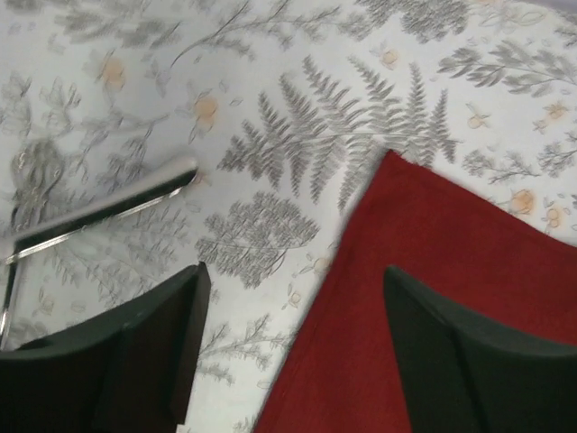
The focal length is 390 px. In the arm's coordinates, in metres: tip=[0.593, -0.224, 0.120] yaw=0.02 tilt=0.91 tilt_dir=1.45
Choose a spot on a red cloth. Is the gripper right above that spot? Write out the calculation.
Red cloth: at (554, 289)
Where the gripper would land: (270, 254)
Offset right in the image ≈ 0.201 m
Offset up in the image ≈ -0.027 m
Image right, in the arm's axes = (cos(yaw), sin(yaw)) = (cos(0.02), sin(0.02)) = (1.000, 0.020)
Image up, in the arm's axes = (-sin(yaw), cos(yaw)) = (-0.020, 1.000)
Move = offset right × image right + offset up × image up = 0.201 × (1.000, 0.020) + (-0.027) × (-0.020, 1.000) = (0.202, -0.023) m
Goal = tip + move = (0.593, -0.224) + (0.202, -0.023) = (0.795, -0.247) m
Distance to move = √(0.202² + (-0.023)²) = 0.203 m
Lined up (within 0.02 m)? 0.203 ≥ 0.02, so no
